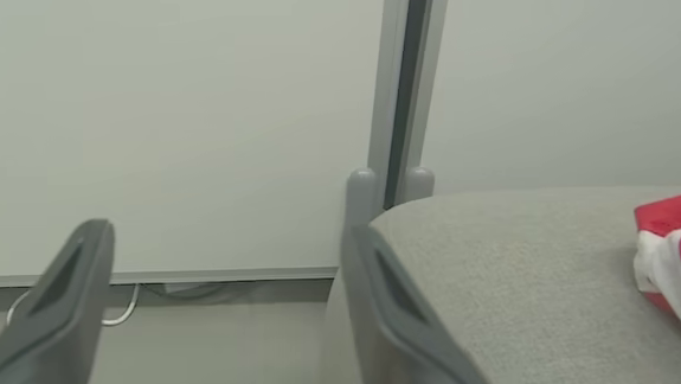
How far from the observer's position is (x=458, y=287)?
1.298 feet

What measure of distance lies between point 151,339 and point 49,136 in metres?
0.33

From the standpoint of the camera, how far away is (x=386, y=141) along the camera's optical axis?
799mm

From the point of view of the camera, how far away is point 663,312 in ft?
1.17

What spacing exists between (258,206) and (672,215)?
1.747 ft

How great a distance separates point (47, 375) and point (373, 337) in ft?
0.15

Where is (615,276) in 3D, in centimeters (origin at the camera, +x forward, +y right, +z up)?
(38.9, 16.7, -5.3)

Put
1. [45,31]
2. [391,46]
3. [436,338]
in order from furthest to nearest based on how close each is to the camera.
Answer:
[391,46]
[45,31]
[436,338]

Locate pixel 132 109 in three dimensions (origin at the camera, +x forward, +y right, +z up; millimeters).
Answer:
(711, -265, 107)

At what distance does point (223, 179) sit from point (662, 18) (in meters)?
0.58

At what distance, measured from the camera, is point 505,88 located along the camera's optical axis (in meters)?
0.79

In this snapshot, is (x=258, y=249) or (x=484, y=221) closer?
(x=484, y=221)

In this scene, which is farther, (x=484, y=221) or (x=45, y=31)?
(x=45, y=31)

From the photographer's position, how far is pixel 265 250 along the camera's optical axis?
84.1 centimetres

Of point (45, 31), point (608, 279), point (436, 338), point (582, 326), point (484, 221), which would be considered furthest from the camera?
point (45, 31)

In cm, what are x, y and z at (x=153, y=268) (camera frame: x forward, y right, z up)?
(82.1, -27.5, -11.2)

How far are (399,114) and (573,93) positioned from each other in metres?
0.22

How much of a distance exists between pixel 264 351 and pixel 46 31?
513 mm

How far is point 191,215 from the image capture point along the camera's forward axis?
79.3 cm

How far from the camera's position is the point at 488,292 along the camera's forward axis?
0.39 metres

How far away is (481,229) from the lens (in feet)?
1.49

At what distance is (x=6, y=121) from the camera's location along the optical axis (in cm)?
68.5

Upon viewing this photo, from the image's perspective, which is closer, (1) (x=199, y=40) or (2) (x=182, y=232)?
(1) (x=199, y=40)
